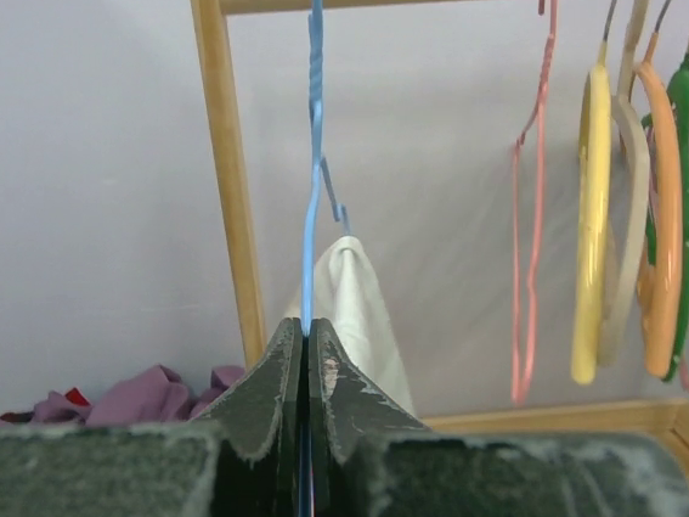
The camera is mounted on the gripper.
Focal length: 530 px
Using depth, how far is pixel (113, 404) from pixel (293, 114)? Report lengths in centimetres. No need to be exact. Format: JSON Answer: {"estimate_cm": 36}
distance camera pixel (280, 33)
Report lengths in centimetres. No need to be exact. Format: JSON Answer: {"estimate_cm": 52}
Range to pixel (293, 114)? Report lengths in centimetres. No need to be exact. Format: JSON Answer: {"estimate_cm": 56}
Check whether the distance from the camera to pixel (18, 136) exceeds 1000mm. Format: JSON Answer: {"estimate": false}
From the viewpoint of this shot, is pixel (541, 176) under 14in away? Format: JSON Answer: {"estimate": false}
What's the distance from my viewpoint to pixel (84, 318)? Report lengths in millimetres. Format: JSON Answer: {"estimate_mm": 613}
